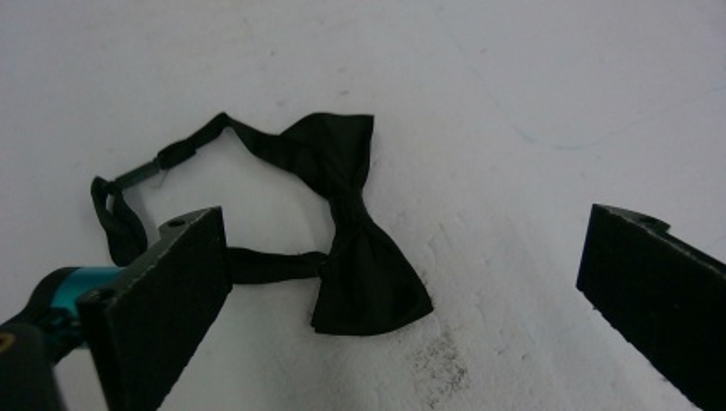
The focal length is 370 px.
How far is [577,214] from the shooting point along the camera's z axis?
18.3 cm

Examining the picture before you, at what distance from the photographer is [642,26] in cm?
23.7

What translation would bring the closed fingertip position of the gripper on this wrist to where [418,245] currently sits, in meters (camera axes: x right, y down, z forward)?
(0.016, 0.010, 0.055)

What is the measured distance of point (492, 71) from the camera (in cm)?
20.9

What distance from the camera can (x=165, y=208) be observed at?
0.161m

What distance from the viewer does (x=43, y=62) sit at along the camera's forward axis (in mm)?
179

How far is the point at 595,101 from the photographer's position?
210mm

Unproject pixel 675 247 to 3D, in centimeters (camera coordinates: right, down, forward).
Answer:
(5.7, 0.8, 6.7)

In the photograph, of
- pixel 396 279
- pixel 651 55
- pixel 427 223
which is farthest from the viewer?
pixel 651 55

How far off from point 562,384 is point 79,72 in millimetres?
263

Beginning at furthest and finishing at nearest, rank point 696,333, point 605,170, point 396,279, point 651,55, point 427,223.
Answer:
point 651,55, point 605,170, point 427,223, point 396,279, point 696,333

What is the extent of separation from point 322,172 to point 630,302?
116 mm

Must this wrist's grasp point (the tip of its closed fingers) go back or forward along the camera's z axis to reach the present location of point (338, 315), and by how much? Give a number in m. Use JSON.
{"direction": "forward", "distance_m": 0.032}

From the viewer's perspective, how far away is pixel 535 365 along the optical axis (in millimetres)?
155

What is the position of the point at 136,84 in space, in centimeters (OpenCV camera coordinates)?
(-11.1, -5.9, 18.0)

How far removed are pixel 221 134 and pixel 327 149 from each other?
54 mm

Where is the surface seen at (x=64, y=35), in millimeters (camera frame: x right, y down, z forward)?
(-150, -86, 186)

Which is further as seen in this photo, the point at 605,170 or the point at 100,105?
the point at 605,170

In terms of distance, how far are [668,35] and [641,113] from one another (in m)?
0.072

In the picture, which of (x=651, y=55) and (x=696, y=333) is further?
(x=651, y=55)

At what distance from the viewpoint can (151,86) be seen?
0.594ft

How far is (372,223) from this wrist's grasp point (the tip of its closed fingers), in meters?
0.042

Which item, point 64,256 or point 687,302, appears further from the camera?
point 64,256

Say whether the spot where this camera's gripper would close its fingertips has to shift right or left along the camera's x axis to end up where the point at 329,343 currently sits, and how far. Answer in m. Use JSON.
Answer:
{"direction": "left", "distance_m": 0.022}

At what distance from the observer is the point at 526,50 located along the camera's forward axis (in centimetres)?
21.8

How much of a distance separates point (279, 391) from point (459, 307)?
8.1cm

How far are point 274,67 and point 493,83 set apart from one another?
0.120 meters
